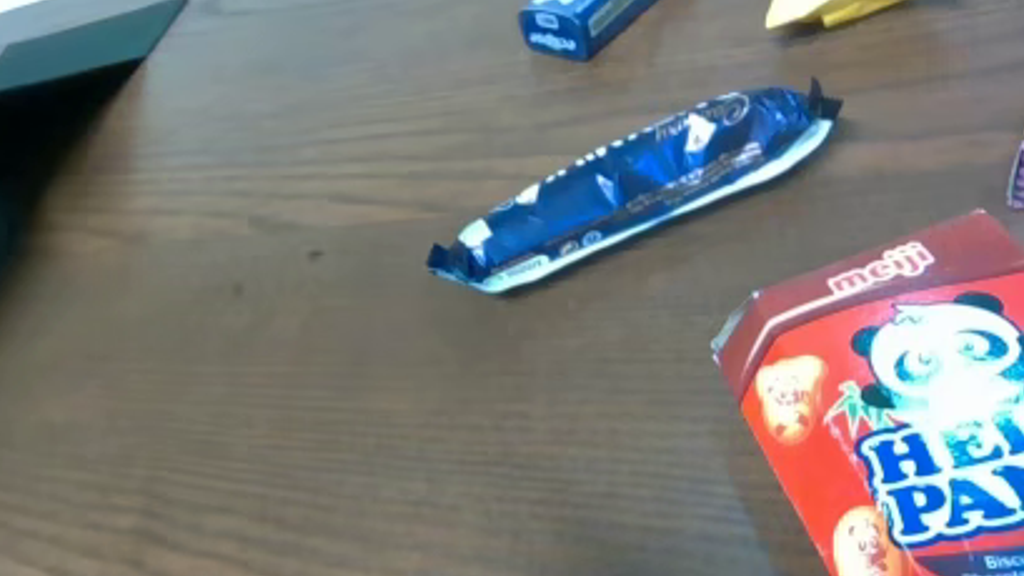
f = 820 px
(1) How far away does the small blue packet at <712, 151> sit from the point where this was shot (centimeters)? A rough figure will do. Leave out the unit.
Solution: 28
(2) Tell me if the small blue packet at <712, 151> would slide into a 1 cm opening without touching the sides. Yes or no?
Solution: no
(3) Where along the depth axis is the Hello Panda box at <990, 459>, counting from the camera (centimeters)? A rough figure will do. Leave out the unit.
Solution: 16
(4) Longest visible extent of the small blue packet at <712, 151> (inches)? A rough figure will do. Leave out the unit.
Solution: 6
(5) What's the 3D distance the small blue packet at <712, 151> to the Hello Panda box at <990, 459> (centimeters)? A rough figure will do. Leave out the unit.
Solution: 15
